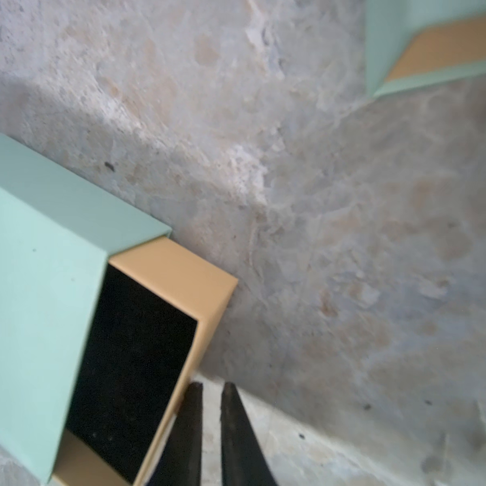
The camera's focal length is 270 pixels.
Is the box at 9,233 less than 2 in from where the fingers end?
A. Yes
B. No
B
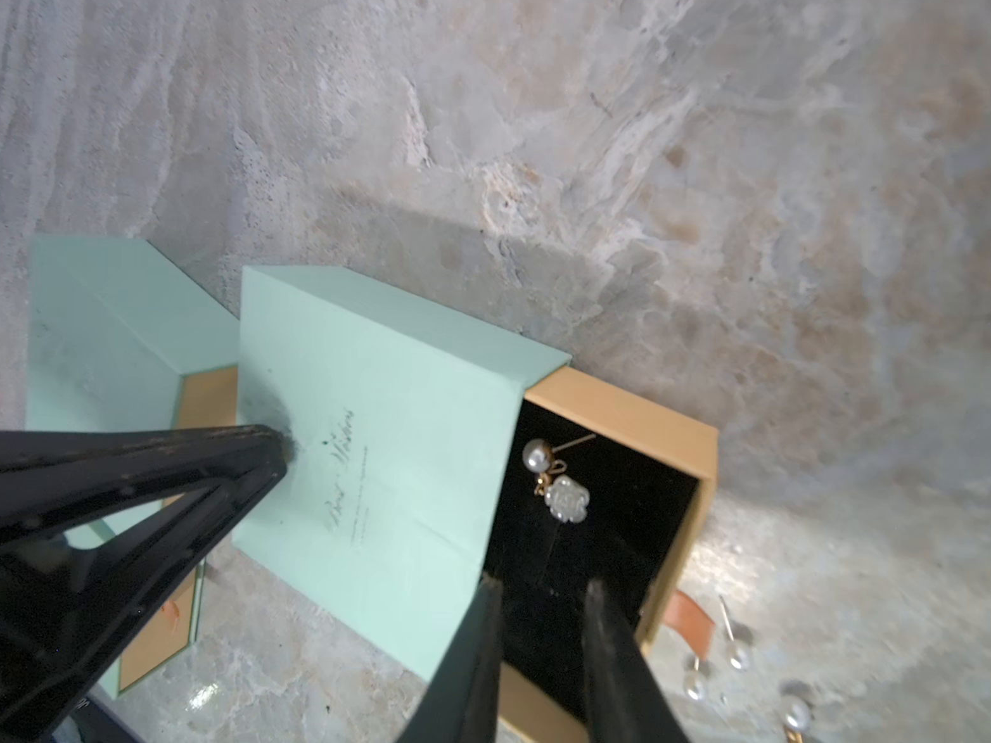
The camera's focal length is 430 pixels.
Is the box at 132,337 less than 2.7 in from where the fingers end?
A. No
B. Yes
A
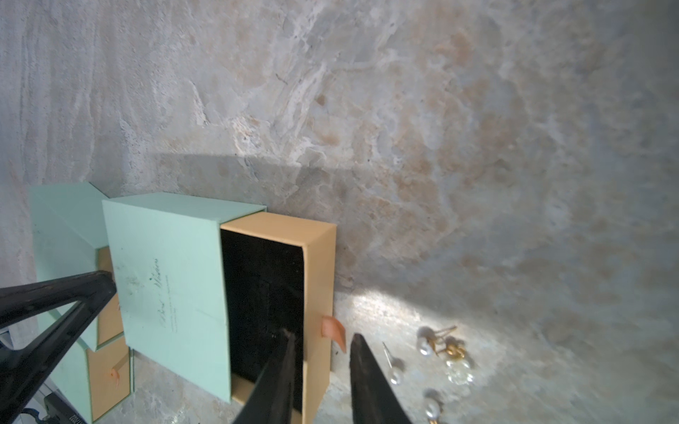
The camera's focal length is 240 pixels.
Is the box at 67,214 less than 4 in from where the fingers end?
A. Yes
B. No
B
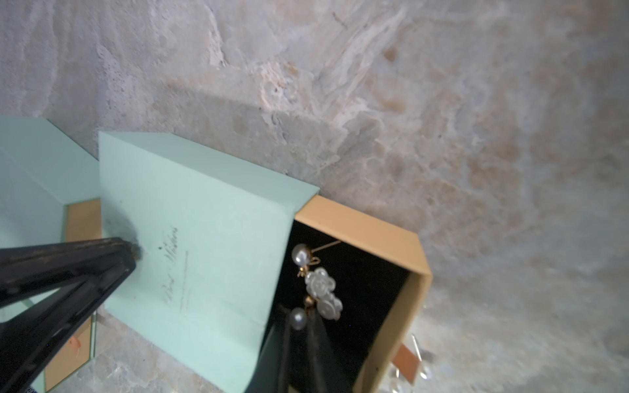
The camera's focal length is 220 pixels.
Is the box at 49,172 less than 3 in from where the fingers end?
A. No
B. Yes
A
